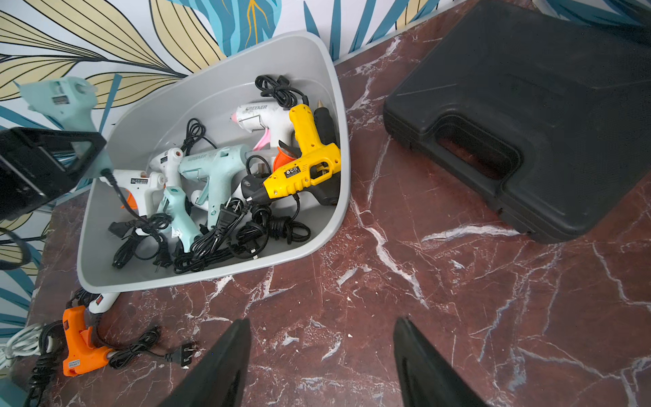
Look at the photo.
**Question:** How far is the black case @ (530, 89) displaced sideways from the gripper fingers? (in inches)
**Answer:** right 8.5

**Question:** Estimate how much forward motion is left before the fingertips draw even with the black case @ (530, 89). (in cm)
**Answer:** 19.9

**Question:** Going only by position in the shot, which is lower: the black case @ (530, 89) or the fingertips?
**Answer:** the fingertips

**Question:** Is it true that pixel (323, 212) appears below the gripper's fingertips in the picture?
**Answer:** no

